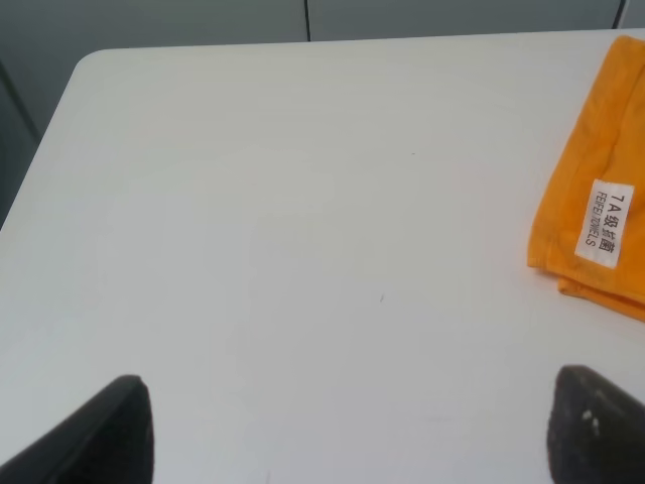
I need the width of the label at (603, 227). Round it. 3 centimetres.
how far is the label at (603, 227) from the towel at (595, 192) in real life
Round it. 3 centimetres.
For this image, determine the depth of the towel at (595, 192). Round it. 48 centimetres.
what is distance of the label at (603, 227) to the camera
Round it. 47 centimetres.
